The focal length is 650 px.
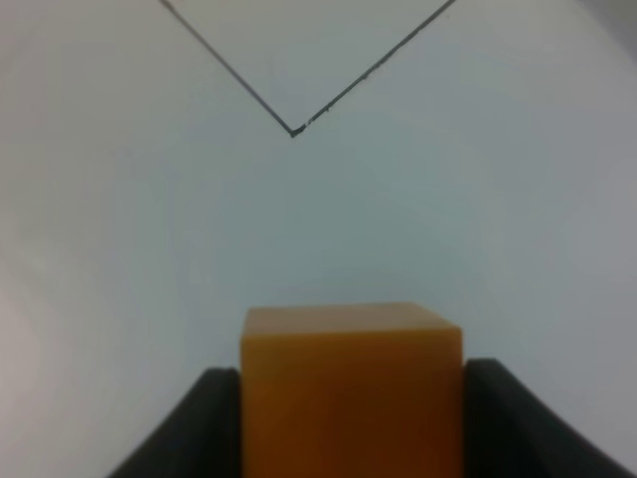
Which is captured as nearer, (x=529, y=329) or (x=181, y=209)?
(x=181, y=209)

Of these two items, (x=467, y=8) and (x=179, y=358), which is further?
(x=467, y=8)

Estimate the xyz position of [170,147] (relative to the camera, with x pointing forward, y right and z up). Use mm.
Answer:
(336, -76, 47)

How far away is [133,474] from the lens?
84 millimetres

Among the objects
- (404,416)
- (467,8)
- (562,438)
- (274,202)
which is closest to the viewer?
(562,438)

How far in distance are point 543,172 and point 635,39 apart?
0.126 m

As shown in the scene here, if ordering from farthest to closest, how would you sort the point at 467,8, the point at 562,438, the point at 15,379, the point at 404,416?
the point at 467,8 → the point at 15,379 → the point at 404,416 → the point at 562,438

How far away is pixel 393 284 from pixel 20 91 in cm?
21.2

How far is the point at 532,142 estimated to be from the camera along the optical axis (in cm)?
40.2

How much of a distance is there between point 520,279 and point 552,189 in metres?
0.062

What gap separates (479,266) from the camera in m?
0.377

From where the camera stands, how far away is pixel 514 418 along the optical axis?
98 millimetres

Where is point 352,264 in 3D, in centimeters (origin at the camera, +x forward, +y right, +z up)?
(35.5, 1.9, -1.4)

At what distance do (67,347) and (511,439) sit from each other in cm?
25.3

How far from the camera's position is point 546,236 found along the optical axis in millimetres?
393

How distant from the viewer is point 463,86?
395 mm

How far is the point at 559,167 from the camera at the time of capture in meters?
0.405

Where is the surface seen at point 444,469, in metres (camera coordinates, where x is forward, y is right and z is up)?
(0.117, 0.022, -0.041)

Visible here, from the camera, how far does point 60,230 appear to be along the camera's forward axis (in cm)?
31.4

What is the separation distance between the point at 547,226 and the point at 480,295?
0.064m

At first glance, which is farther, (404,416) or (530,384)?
(530,384)

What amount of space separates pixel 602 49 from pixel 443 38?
11.6 centimetres

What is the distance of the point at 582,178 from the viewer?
0.409 metres
